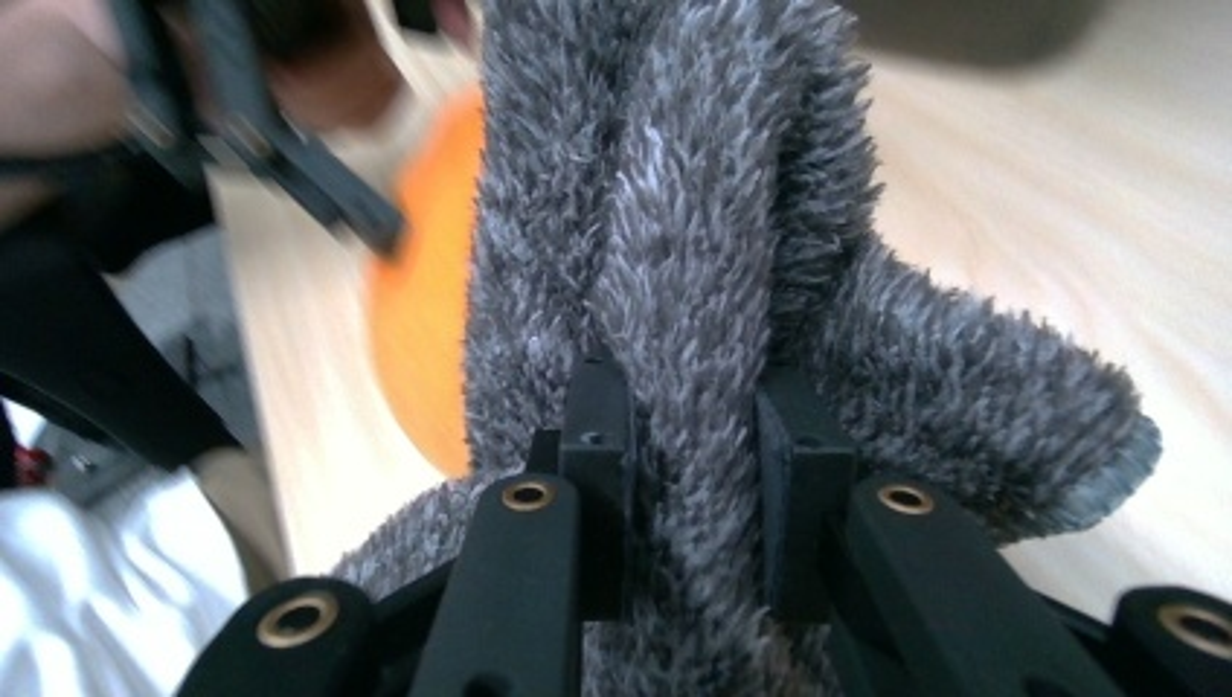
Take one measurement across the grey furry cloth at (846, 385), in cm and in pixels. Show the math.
Actual size: about 9.5 cm
Edge pixels: (470, 285), (1153, 467)
Size in the image = sqrt((1153 - 470)^2 + (467 - 285)^2) = 707 px
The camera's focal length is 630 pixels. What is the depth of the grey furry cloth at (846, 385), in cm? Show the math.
Depth = focal length * actual size / size in the image = 630 * 9.5 / 707 = 8.5 cm
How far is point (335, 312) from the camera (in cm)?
28.0
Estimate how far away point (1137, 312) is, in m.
0.18
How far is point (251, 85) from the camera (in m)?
0.16
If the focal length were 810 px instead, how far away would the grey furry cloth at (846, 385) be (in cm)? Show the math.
Depth = focal length * actual size / size in the image = 810 * 9.5 / 707 = 10.9 cm
